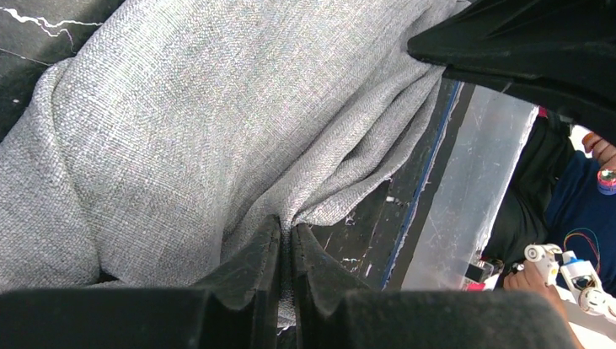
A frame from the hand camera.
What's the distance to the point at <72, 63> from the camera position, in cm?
11.1 centimetres.
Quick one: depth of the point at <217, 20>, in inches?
5.1 inches.
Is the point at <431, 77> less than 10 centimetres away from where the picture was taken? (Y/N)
N.
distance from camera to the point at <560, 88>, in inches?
6.0 inches.
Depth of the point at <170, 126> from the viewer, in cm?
13.0 centimetres.
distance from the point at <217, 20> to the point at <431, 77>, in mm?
110 millimetres.
